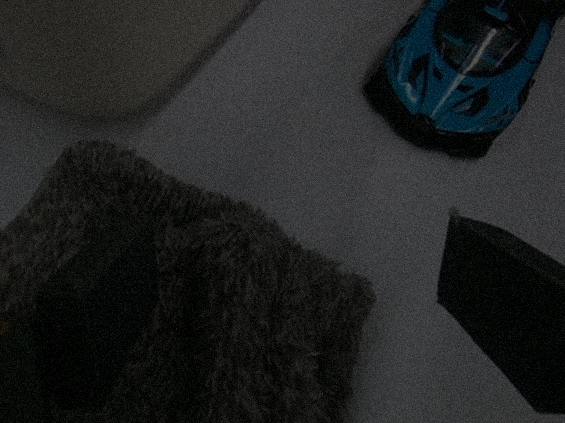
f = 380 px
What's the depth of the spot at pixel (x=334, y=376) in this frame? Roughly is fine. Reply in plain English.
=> It's about 12 cm away.
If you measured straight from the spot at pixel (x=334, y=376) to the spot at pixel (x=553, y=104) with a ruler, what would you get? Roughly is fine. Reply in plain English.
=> About 19 cm, straight-line.
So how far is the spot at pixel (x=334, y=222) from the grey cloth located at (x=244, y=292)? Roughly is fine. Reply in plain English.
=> About 7 cm apart.
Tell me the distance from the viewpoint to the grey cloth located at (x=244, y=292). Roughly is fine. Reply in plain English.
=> 10 cm or so.
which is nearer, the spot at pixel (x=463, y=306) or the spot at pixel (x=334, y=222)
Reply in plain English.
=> The spot at pixel (x=463, y=306) is the nearer one.
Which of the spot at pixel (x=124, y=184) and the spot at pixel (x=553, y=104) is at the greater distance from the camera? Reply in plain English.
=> That's the spot at pixel (x=553, y=104).
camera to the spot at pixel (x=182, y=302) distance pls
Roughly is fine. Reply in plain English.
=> Roughly 12 cm.
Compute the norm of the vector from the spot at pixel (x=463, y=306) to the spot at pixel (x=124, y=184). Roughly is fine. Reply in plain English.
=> 11 cm
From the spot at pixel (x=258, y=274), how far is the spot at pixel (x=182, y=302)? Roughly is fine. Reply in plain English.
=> Around 3 cm.
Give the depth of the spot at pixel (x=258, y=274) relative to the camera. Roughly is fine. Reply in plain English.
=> 11 cm or so.
